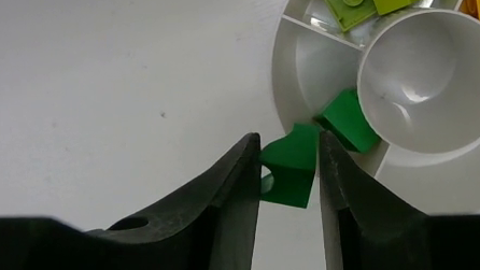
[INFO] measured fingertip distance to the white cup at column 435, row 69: 14.5 cm.
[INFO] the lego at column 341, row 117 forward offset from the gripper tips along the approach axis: 5.3 cm.
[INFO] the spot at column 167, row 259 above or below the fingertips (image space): Below.
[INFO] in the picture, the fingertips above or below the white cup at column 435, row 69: Below.
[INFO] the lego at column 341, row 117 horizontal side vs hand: Right.
